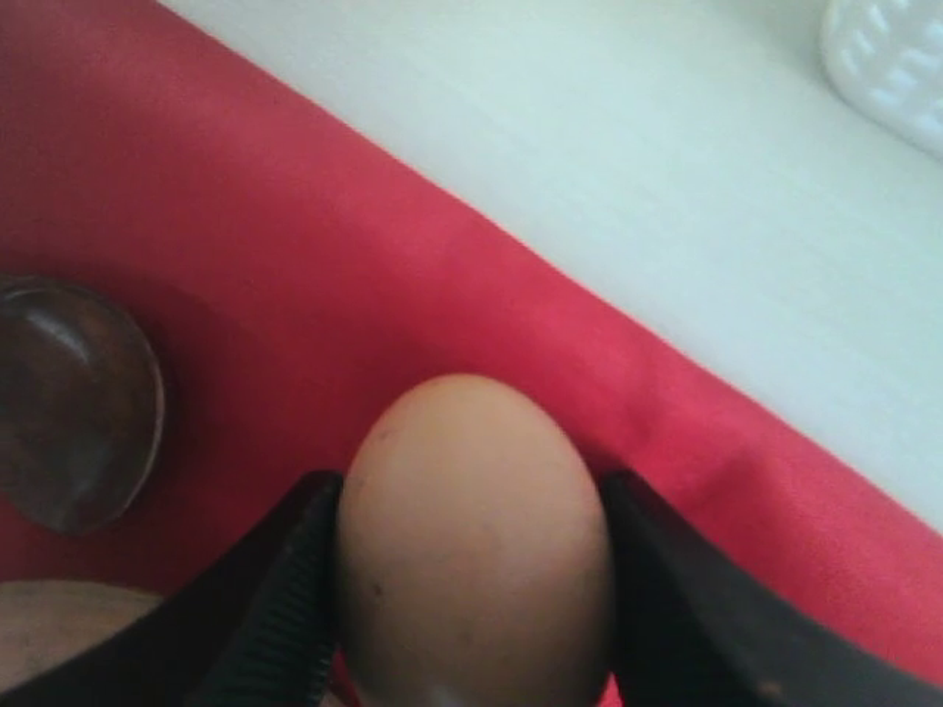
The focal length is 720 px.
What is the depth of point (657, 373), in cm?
12.2
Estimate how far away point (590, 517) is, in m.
0.103
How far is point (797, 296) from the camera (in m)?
0.125
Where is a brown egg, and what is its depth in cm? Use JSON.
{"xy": [476, 566], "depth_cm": 9.3}
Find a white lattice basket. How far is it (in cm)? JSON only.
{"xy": [881, 44], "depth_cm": 10.6}
